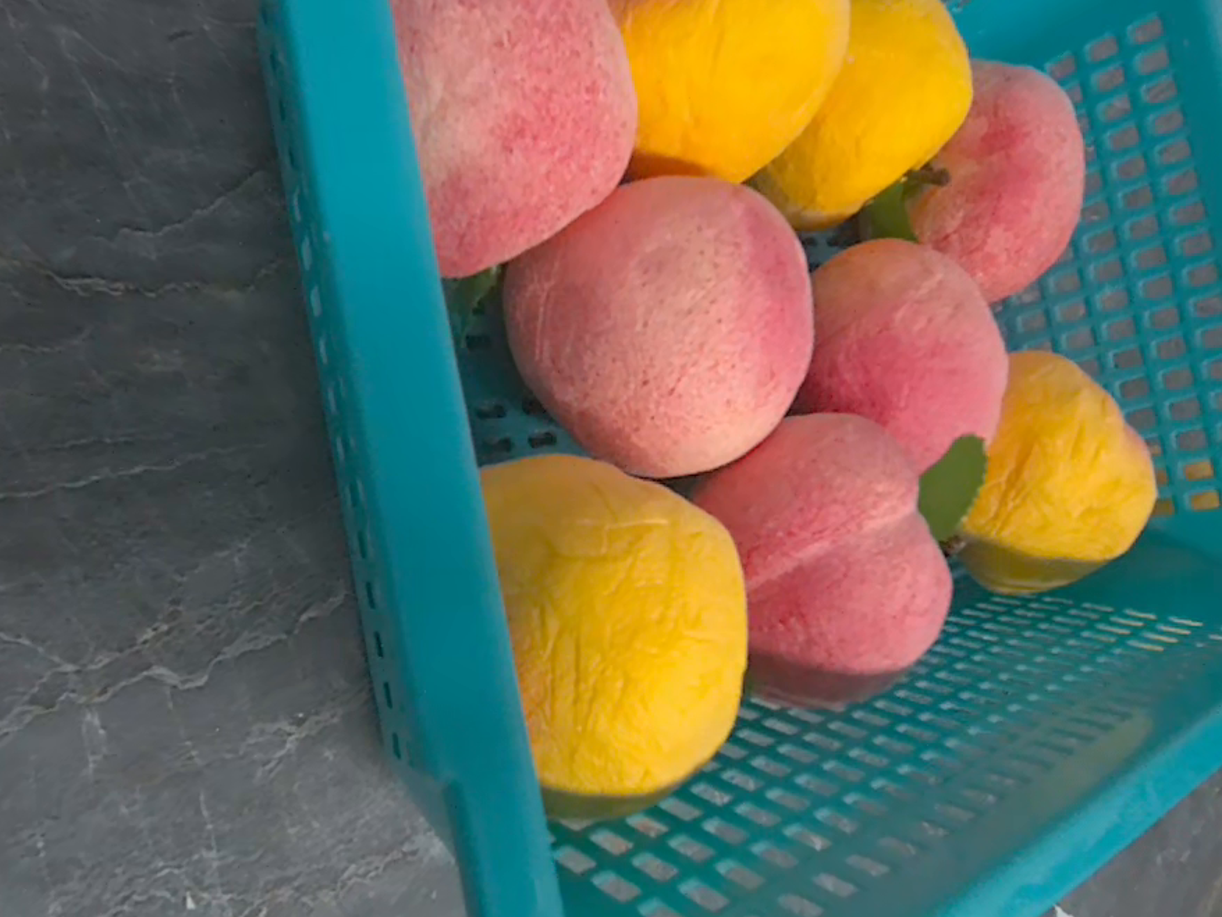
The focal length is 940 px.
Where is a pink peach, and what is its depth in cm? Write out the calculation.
Pixel: (657, 311)
Edges: (550, 411), (797, 240)
Apparent span = sqrt((797 - 550)^2 + (411 - 240)^2) = 300 px
Real span ≈ 7.1 cm
Depth = focal length * real span / apparent span = 940 * 7.1 / 300 = 22.2 cm
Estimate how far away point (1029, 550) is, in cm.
31.3
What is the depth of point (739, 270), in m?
0.214
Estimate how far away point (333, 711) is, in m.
0.222
